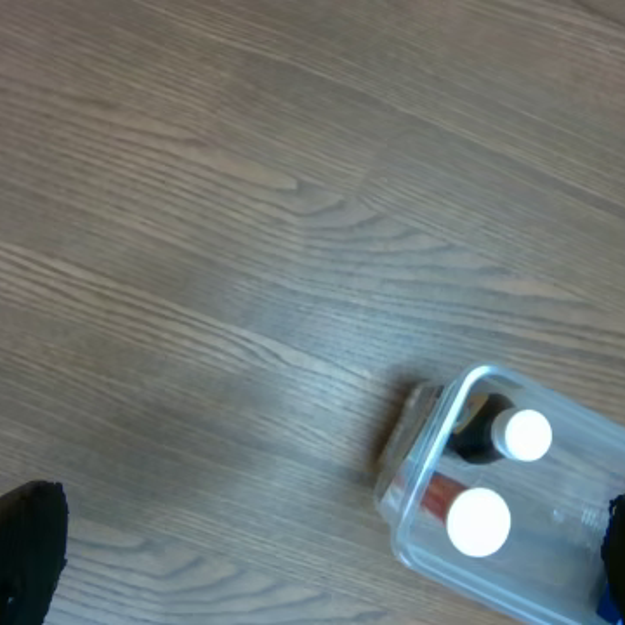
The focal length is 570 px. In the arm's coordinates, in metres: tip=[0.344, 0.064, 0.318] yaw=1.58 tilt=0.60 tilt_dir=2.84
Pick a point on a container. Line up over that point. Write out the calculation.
Container: at (537, 578)
Spot straight below the gripper: (240, 406)
Offset right in the image ≈ 0.235 m
Offset up in the image ≈ -0.135 m
Image right, in the arm's axes = (cos(yaw), sin(yaw)) = (cos(1.58), sin(1.58)) = (-0.009, 1.000)
Image up, in the arm's axes = (-sin(yaw), cos(yaw)) = (-1.000, -0.009)
Move = offset right × image right + offset up × image up = 0.235 × (-0.009, 1.000) + (-0.135) × (-1.000, -0.009) = (0.133, 0.236) m
New position = tip + move = (0.344, 0.064) + (0.133, 0.236) = (0.477, 0.300) m
Length of the move = √(0.133² + 0.236²) = 0.271 m
Lined up already (within 0.02 m)? 0.271 ≥ 0.02, so no
